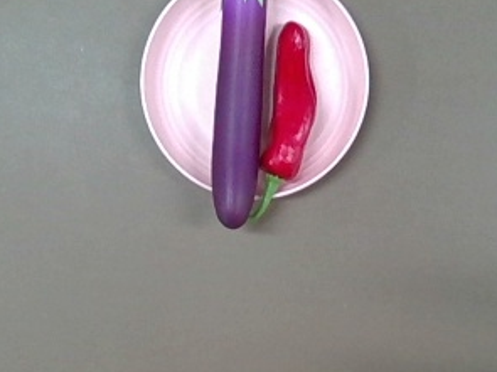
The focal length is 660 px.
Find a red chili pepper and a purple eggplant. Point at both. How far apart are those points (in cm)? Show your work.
Red chili pepper: pixel (293, 88), depth ≈ 55.0 cm
Purple eggplant: pixel (238, 96), depth ≈ 53.4 cm
Difference in the image plane ≈ 4.8 cm
Depth difference = 55.0 - 53.4 = 1.6 cm
Distance = √(difference in the image plane² + depth difference²) = √(4.8² + 1.6²) = 5.1 cm
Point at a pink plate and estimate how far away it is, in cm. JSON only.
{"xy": [179, 74], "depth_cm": 58.1}
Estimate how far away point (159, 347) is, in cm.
63.6
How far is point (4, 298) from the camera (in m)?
0.64
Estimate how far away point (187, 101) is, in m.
0.59
